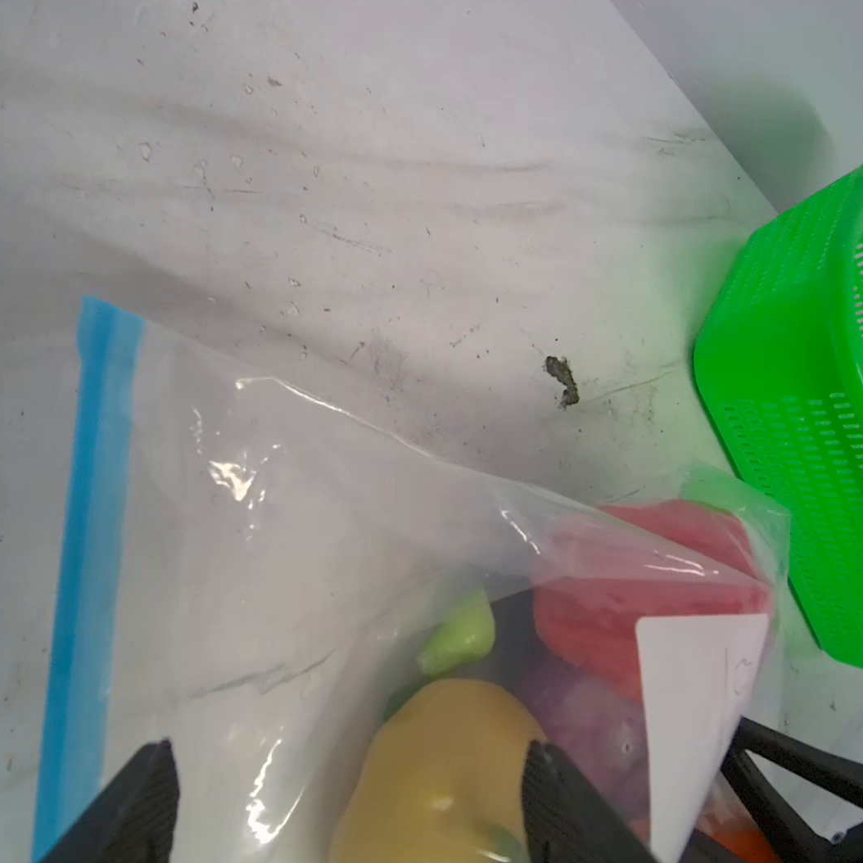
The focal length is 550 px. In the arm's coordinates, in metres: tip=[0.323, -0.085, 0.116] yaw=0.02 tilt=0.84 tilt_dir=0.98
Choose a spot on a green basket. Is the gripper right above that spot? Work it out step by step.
Green basket: at (838, 370)
Going straight down, the gripper lands at: (180, 691)
Offset right in the image ≈ 0.316 m
Offset up in the image ≈ 0.133 m
Image right, in the arm's axes = (cos(yaw), sin(yaw)) = (cos(0.02), sin(0.02)) = (1.000, 0.020)
Image up, in the arm's axes = (-sin(yaw), cos(yaw)) = (-0.020, 1.000)
Move = offset right * image right + offset up * image up = 0.316 * (1.000, 0.020) + 0.133 * (-0.020, 1.000) = (0.313, 0.139) m
New position = tip + move = (0.323, -0.085) + (0.313, 0.139) = (0.636, 0.054) m
Distance to move = sqrt(0.313^2 + 0.139^2) = 0.342 m
Lined up (within 0.02 m)? 0.342 >= 0.02, so no
